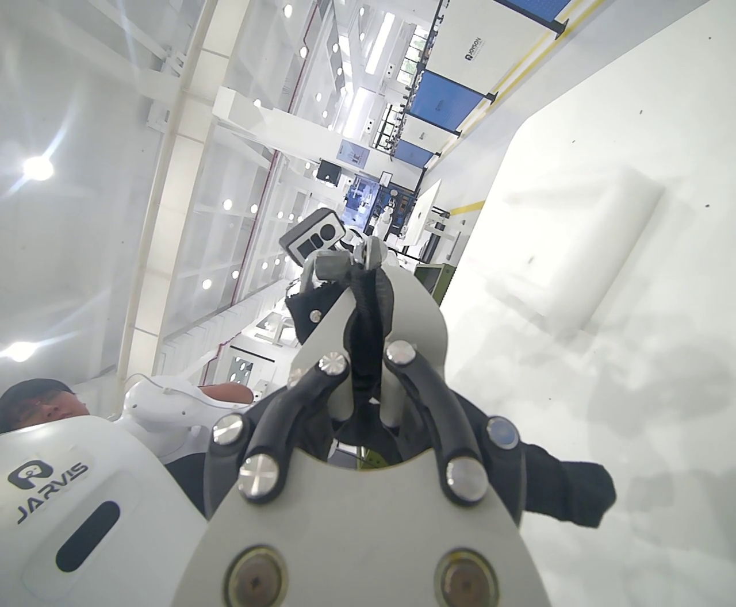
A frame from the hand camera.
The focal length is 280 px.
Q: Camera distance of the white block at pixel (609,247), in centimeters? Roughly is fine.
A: 25cm.
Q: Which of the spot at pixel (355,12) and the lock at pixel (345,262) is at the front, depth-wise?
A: The lock at pixel (345,262).
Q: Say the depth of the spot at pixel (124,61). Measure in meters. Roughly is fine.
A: 2.88m.
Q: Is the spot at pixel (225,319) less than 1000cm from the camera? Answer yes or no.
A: Yes.
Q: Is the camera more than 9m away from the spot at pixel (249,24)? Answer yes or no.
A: No.
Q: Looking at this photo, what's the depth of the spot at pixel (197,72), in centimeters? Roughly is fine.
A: 348cm.
